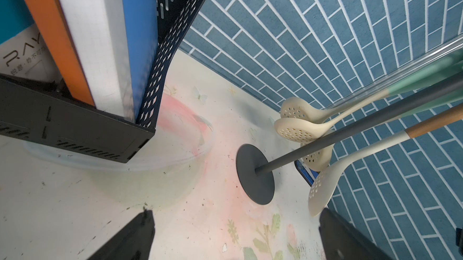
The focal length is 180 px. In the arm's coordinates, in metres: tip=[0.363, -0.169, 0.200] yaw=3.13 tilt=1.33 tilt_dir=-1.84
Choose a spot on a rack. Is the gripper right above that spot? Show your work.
Rack: pixel (35, 112)
Spot straight below the gripper: (111, 252)
Gap right in the image ≈ -0.117 m
Gap up in the image ≈ 0.079 m
Image right, in the arm's axes = (cos(yaw), sin(yaw)) = (cos(3.13), sin(3.13)) = (-1.000, 0.012)
Image up, in the arm's axes = (-sin(yaw), cos(yaw)) = (-0.012, -1.000)
Move = gap right × image right + gap up × image up = -0.117 × (-1.000, 0.012) + 0.079 × (-0.012, -1.000) = (0.116, -0.080) m
Goal = tip + move = (0.363, -0.169) + (0.116, -0.080) = (0.479, -0.249) m
Distance to move = √(0.116² + (-0.080)²) = 0.141 m
Lined up (within 0.02 m)? 0.141 ≥ 0.02, so no
